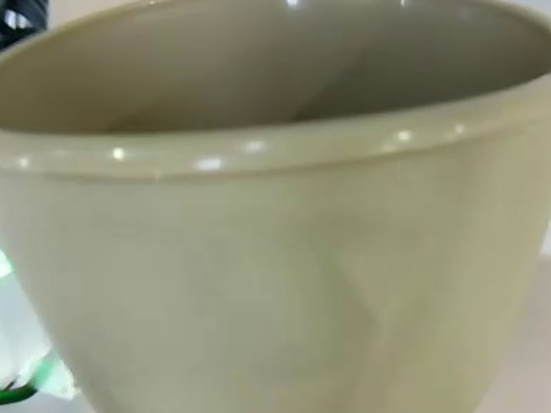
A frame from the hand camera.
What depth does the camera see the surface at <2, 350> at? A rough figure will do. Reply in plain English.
The camera is separated from the surface at <2, 350> by 516 mm.
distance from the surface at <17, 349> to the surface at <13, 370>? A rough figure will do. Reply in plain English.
The surface at <17, 349> and the surface at <13, 370> sit about 28 mm from each other.
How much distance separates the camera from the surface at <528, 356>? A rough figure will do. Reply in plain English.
The distance between the camera and the surface at <528, 356> comes out to 315 mm.
